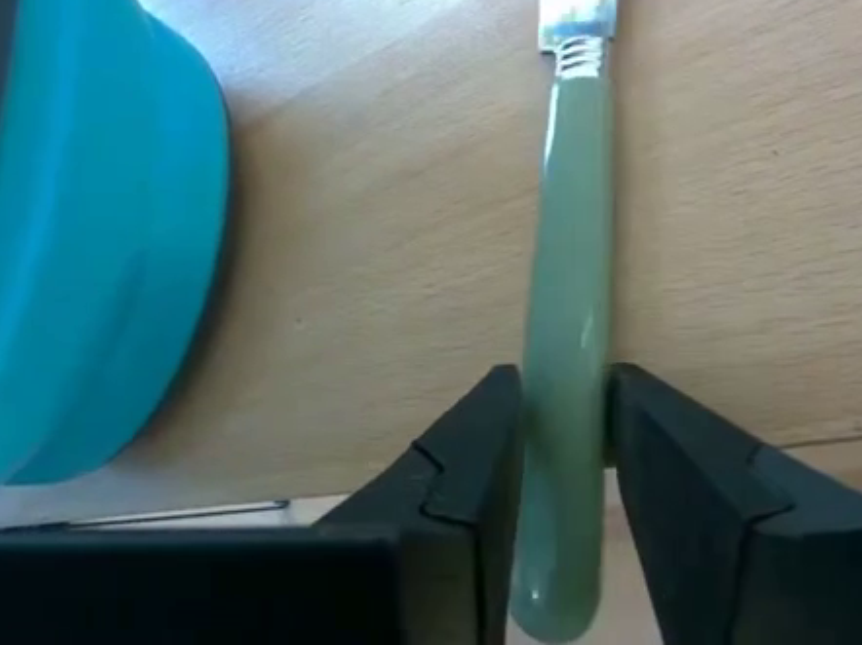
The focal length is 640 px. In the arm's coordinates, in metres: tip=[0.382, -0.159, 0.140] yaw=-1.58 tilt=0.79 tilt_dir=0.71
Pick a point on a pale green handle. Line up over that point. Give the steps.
Pale green handle: pixel (554, 593)
Where the gripper would land: (579, 399)
Gap right in the picture ≈ 0.001 m
Gap up in the picture ≈ -0.029 m
Picture right, in the arm's axes = (cos(yaw), sin(yaw)) = (cos(-1.58), sin(-1.58)) = (-0.009, -1.000)
Picture up, in the arm's axes = (-sin(yaw), cos(yaw)) = (1.000, -0.009)
Move = gap right × picture right + gap up × picture up = 0.001 × (-0.009, -1.000) + (-0.029) × (1.000, -0.009) = (-0.029, -0.001) m
Target = tip + move = (0.382, -0.159) + (-0.029, -0.001) = (0.353, -0.160) m
Distance to move = √((-0.029)² + (-0.001)²) = 0.029 m
Lined up before the move (within 0.02 m)? 0.029 ≥ 0.02, so no
